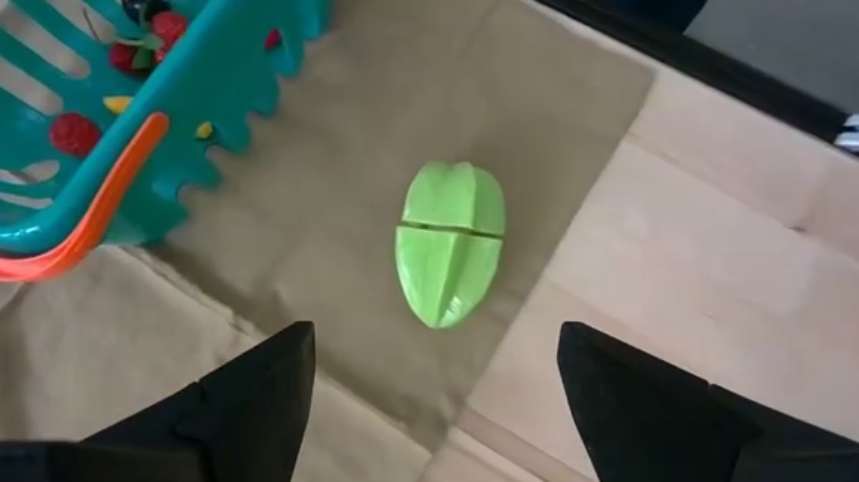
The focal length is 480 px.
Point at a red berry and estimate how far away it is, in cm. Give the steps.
Location: (75, 133)
Endpoints: (67, 152), (82, 114)
Size in the image = √((82 - 67)² + (152 - 114)²) = 41 px
True size ≈ 2.2 cm
Distance = focal length × true size / size in the image = 480 × 2.2 / 41 = 25.8 cm
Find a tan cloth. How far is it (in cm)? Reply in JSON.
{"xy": [448, 78], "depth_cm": 26.9}
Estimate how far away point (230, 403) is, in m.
0.067
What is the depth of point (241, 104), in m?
0.225
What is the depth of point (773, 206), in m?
0.250
